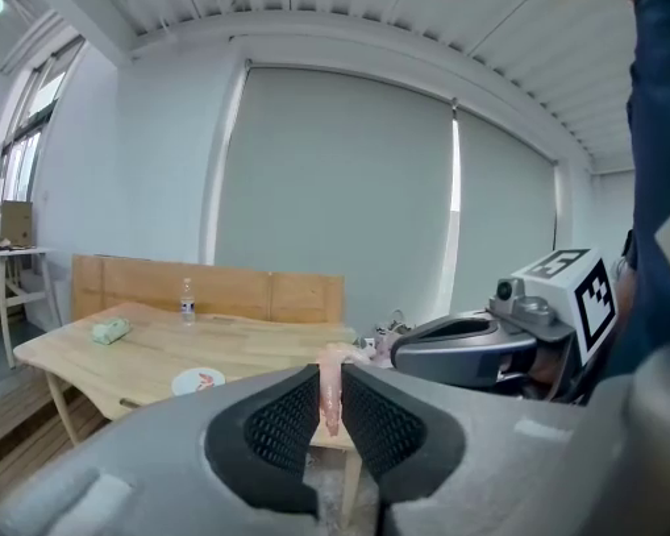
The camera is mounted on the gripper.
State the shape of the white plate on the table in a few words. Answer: Round
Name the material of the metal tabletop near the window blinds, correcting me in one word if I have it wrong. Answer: Wood
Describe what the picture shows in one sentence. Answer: A gripper with black textured fingers holds a soft pinkish item in front of a wooden table with a plate, a bottle and a green packet on it, while another handheld device with black-and-white markers is visible on the right.
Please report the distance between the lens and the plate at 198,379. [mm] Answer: Approx. 485 millimeters.
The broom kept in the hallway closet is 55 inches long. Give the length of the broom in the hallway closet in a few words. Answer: 55 inches
